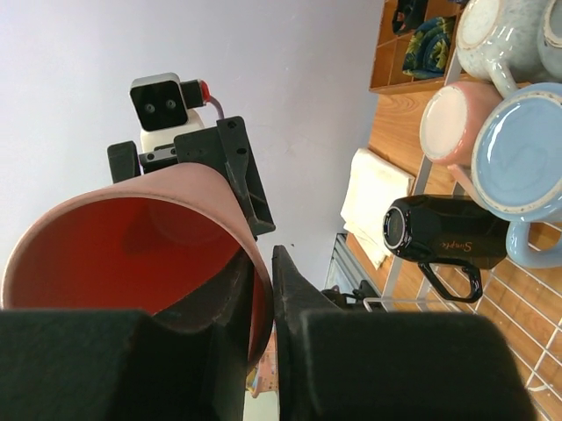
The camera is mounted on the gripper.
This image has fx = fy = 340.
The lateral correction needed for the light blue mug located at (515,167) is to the right.
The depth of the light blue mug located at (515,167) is twenty-six centimetres.
